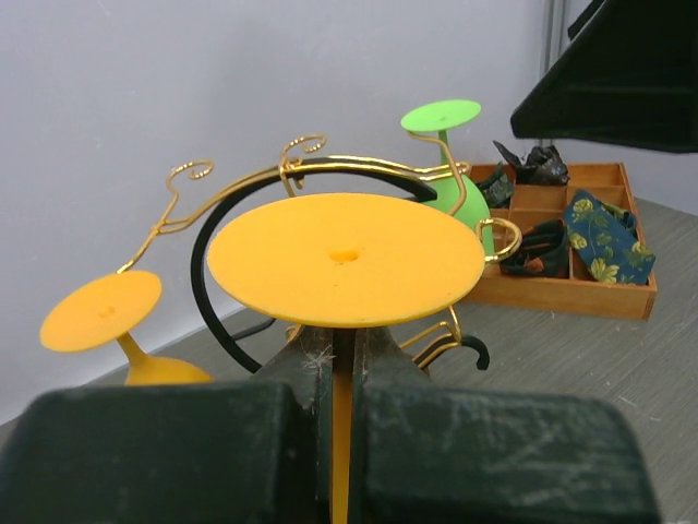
### From the camera's point of view, is the spot at (343,179) more than 300 mm away? Answer yes or no.
Yes.

### Where along the depth axis is the spot at (434,35), counting from the camera? Answer in mm.
670 mm.

### For this image, determine the depth of the spot at (182,331). Answer in mm.
654 mm.

### does the spot at (541,159) exceed 1000 mm in distance from the camera
Answer yes or no.
No.

